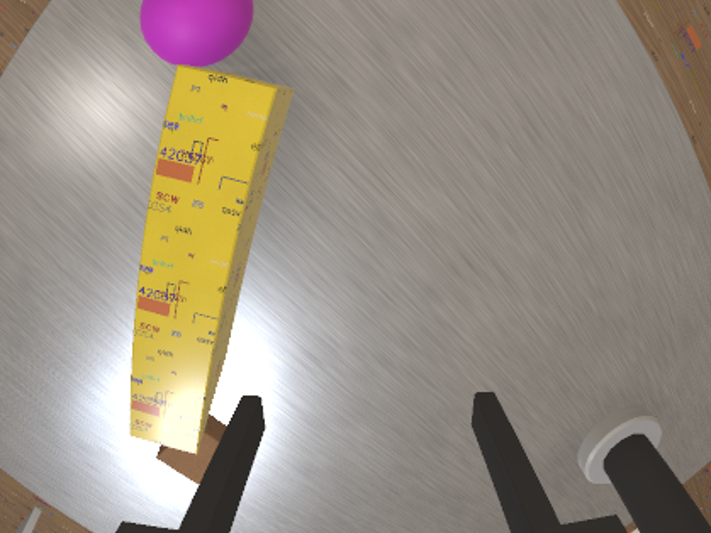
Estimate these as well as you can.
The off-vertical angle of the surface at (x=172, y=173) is 90°.
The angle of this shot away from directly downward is 22°.
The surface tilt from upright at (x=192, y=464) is 90°.
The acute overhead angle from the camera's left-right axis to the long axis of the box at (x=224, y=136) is 72°.
